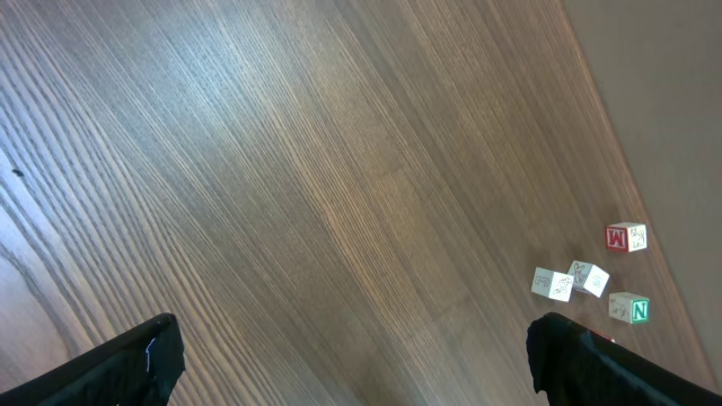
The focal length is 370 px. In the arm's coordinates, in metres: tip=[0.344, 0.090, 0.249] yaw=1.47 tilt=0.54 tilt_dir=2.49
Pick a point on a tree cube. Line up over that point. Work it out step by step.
Tree cube: pixel (553, 283)
Spot straight below the gripper: (278, 237)
Error right in the picture ≈ 0.299 m
Error up in the picture ≈ -0.055 m
Picture right, in the arm's axes = (cos(yaw), sin(yaw)) = (cos(1.47), sin(1.47)) = (0.101, 0.995)
Picture up, in the arm's axes = (-sin(yaw), cos(yaw)) = (-0.995, 0.101)
Move = error right × picture right + error up × picture up = 0.299 × (0.101, 0.995) + (-0.055) × (-0.995, 0.101) = (0.085, 0.292) m
New position = tip + move = (0.344, 0.090) + (0.085, 0.292) = (0.429, 0.382) m
Length of the move = √(0.085² + 0.292²) = 0.304 m
Already lined up (within 0.02 m)? 0.304 ≥ 0.02, so no
